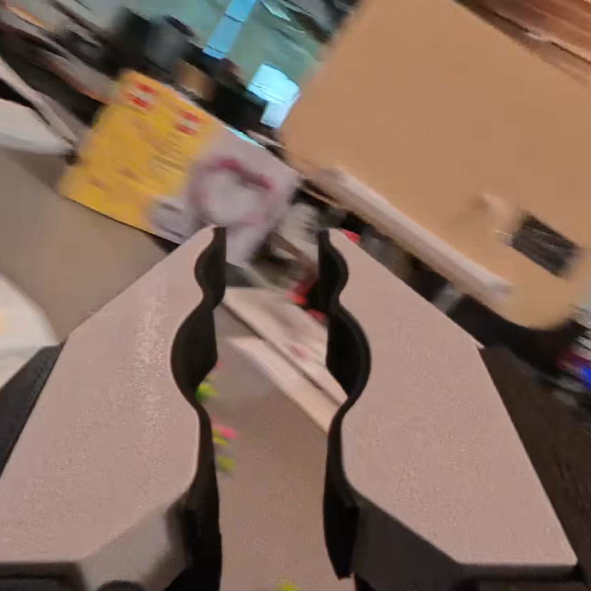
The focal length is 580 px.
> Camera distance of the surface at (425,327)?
101 millimetres.
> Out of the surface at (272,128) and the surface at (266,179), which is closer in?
Pretty sure it's the surface at (266,179).
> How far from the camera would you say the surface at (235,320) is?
It's about 560 millimetres away.
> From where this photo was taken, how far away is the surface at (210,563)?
It's 257 millimetres away.
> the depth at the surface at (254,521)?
306 millimetres from the camera.
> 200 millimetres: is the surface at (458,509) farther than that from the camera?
Nope
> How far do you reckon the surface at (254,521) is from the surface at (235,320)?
274 millimetres
